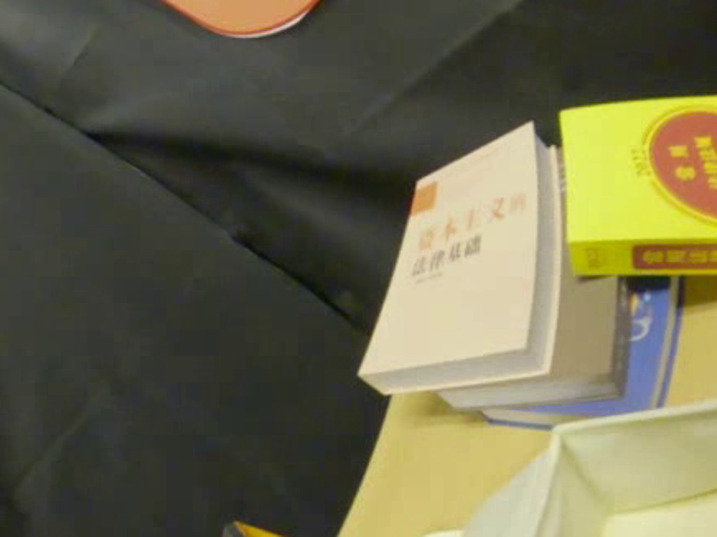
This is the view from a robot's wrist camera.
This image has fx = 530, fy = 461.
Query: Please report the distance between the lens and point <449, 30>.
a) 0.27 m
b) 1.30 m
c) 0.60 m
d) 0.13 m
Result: c)
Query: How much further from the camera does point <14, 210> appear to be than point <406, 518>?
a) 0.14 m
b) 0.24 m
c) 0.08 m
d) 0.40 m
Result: b)
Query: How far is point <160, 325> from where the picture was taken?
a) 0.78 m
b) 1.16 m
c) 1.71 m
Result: a)
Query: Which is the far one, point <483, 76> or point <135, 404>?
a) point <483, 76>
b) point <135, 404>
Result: b)
